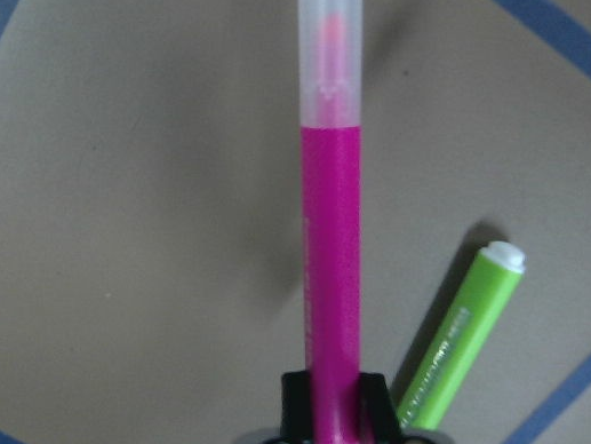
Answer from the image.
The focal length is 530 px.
**checking depth order, the spot at pixel column 390, row 141 or the spot at pixel column 180, row 428 nearer the camera?**
I'd say the spot at pixel column 390, row 141.

**Who's farther from the camera here, the spot at pixel column 17, row 26 or the spot at pixel column 54, row 421?**
The spot at pixel column 54, row 421 is further away.

**What's the camera depth reading for the spot at pixel column 156, row 95?**
The spot at pixel column 156, row 95 sits about 0.169 metres away.

**is the camera less than 0.28 metres away from the spot at pixel column 276, row 52**
Yes

